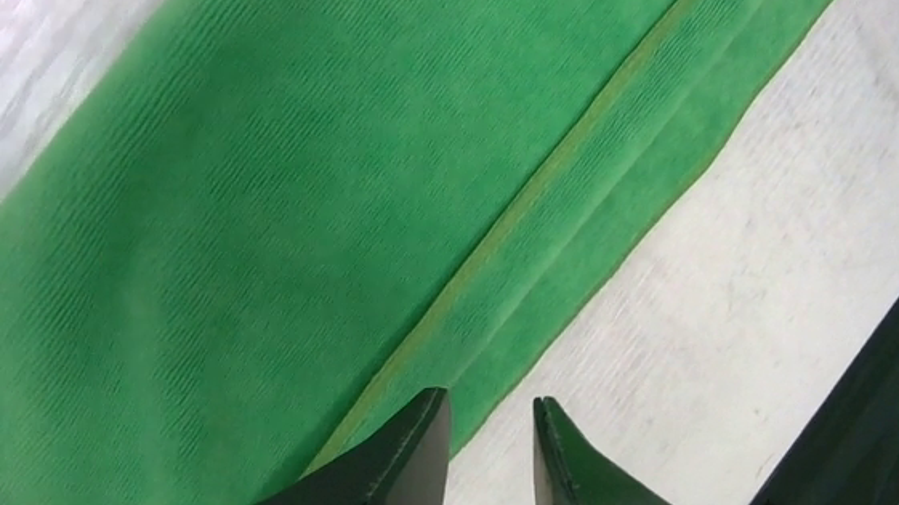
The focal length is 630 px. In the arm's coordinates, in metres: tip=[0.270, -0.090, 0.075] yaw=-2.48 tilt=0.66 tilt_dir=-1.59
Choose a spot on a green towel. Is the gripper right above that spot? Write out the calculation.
Green towel: pixel (358, 172)
Going straight down, the gripper lands at: (413, 326)
Offset right in the image ≈ -0.013 m
Offset up in the image ≈ 0.048 m
Image right, in the arm's axes = (cos(yaw), sin(yaw)) = (cos(-2.48), sin(-2.48)) = (-0.789, -0.614)
Image up, in the arm's axes = (-sin(yaw), cos(yaw)) = (0.614, -0.789)
Move = offset right * image right + offset up * image up = -0.013 * (-0.789, -0.614) + 0.048 * (0.614, -0.789) = (0.040, -0.030) m
Target = tip + move = (0.270, -0.090) + (0.040, -0.030) = (0.310, -0.120) m
Length of the move = sqrt(0.040^2 + (-0.030)^2) = 0.050 m
Lined up (within 0.02 m)? 0.050 >= 0.02, so no
